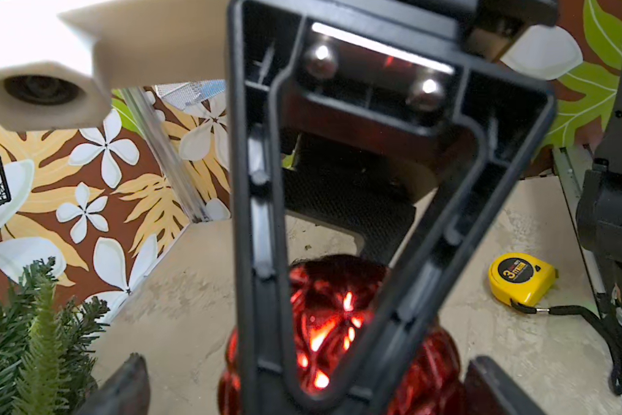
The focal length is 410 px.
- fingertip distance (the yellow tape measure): 41.5 cm
